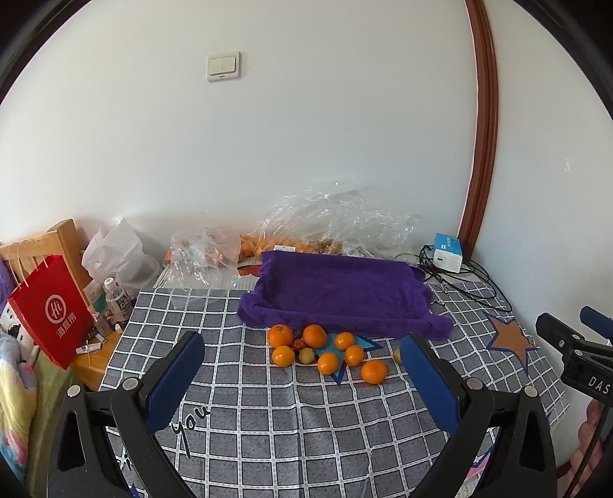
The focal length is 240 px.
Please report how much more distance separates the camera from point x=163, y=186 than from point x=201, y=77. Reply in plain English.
About 0.146 m further away.
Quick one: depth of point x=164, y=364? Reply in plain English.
About 0.074 m from the camera.
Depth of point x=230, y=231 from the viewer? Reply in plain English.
Around 0.619 m.
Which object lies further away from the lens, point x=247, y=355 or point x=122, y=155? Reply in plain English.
Point x=122, y=155 is deeper.
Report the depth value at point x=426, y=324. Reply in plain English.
The camera is 0.378 m from point x=426, y=324.
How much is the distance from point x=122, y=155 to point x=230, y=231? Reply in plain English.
I'd say 0.442 m.
